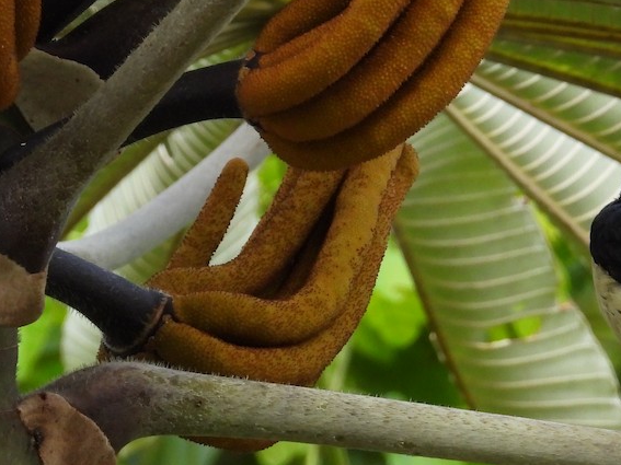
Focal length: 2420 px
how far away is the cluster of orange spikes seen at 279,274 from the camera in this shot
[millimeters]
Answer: 924 mm.
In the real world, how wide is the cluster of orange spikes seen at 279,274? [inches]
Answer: 3 in.
